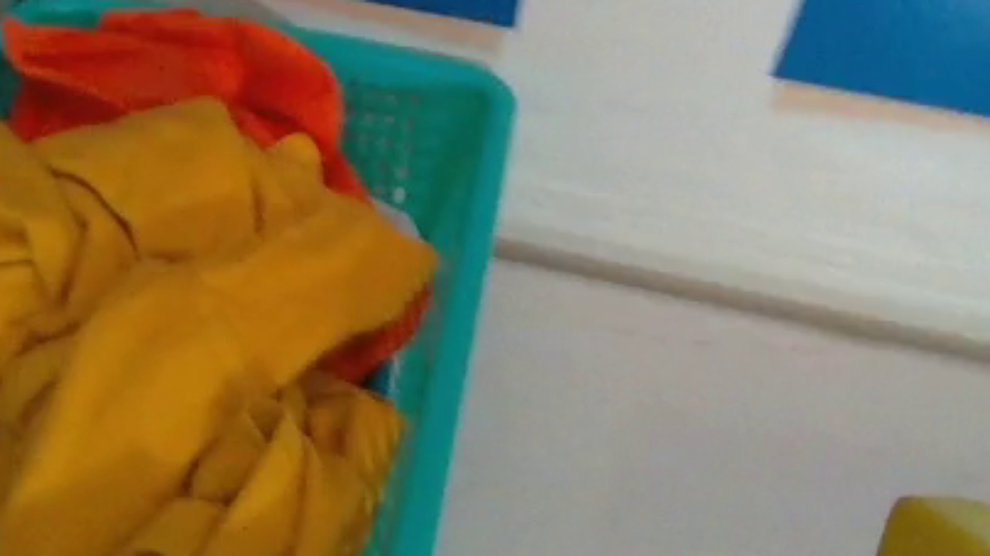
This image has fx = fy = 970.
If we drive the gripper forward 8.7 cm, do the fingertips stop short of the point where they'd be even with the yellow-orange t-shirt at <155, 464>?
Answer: yes
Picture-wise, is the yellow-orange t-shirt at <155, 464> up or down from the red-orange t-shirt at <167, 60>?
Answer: down
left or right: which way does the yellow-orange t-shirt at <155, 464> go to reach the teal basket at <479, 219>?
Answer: right
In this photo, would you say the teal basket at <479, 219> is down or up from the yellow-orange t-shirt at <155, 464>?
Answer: up
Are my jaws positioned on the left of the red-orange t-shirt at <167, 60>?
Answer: no
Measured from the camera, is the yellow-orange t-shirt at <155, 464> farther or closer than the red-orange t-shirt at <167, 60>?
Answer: closer
